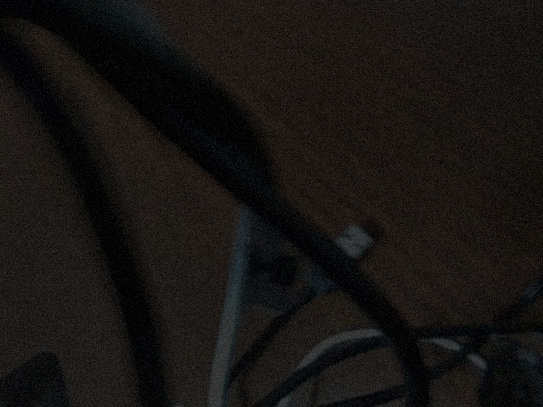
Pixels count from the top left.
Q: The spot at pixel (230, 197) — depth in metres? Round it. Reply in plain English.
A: The distance from the camera to the spot at pixel (230, 197) is 0.30 m.
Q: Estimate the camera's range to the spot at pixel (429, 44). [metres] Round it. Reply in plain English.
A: Relative to the camera, the spot at pixel (429, 44) sits at a depth of 0.27 m.
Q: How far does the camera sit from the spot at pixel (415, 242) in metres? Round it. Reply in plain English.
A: The distance between the camera and the spot at pixel (415, 242) comes out to 0.24 m.
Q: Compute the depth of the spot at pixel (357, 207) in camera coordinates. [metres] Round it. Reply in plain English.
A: The image puts the spot at pixel (357, 207) at a depth of 0.26 m.
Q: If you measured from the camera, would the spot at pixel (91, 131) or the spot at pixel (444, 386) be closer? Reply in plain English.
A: The spot at pixel (91, 131) and the spot at pixel (444, 386) differ in depth, and the closer of them is the spot at pixel (444, 386).
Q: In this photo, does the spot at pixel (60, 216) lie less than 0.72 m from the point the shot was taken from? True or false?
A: True.
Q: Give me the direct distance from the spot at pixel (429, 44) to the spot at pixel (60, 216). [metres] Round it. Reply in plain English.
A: The segment joining the spot at pixel (429, 44) and the spot at pixel (60, 216) has a length of 0.24 m.
